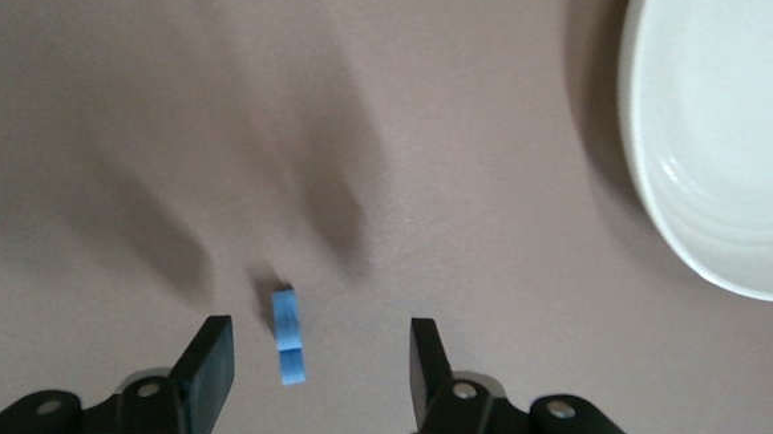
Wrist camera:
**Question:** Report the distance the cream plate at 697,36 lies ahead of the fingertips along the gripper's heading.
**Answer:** About 28 mm along the axis.

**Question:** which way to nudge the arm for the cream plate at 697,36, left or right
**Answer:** Right, as far as I can tell.

